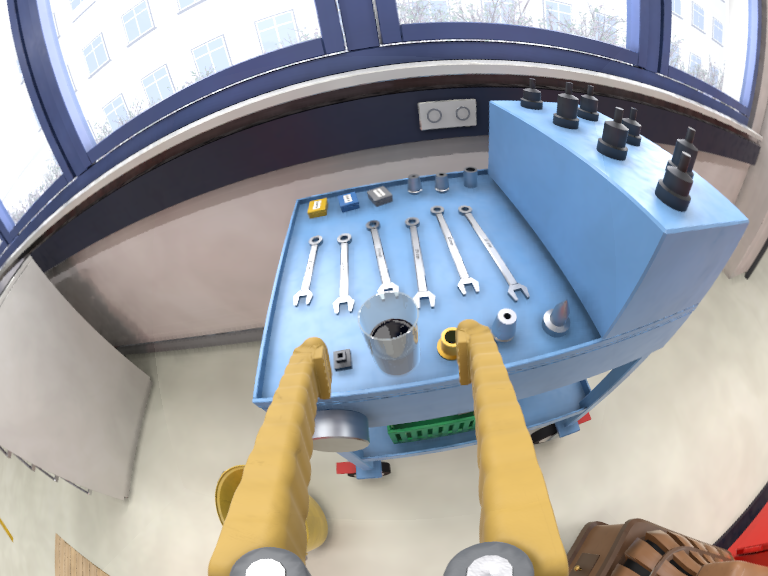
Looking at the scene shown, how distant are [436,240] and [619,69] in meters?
1.020

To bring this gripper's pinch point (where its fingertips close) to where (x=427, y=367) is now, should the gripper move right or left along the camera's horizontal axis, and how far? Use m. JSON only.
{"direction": "right", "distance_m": 0.046}

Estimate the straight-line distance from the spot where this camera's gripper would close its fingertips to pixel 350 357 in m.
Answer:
0.153

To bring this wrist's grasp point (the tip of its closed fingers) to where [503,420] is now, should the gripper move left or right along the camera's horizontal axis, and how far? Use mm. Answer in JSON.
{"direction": "right", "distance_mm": 37}

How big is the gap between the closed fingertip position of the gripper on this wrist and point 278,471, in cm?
15.3

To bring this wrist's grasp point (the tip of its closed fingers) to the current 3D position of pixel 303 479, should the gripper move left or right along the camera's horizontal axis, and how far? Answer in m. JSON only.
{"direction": "left", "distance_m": 0.038}

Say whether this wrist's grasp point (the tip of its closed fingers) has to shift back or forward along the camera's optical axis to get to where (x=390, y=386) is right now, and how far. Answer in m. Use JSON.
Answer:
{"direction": "forward", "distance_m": 0.098}

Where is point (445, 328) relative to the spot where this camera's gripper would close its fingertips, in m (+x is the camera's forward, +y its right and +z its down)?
(0.157, 0.075, 0.001)

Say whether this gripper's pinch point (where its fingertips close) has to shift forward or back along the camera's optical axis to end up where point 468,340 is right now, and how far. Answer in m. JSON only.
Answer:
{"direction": "back", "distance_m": 0.037}

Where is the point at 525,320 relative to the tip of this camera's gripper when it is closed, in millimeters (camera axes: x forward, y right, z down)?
(144, 187, -8)

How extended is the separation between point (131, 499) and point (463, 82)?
2237 mm

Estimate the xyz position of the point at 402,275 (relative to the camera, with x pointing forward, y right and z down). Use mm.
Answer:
(464, 29, -20)

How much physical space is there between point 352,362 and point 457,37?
849mm

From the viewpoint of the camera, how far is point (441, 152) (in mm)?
833

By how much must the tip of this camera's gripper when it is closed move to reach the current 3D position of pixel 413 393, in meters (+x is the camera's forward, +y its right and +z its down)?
(0.110, 0.029, 0.074)

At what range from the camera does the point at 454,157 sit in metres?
0.847

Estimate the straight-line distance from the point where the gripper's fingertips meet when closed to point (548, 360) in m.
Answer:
0.221

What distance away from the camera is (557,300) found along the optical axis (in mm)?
383

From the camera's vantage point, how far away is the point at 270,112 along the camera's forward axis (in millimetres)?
689

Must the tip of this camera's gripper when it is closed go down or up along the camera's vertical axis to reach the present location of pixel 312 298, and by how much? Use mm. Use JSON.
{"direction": "up", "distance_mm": 36}
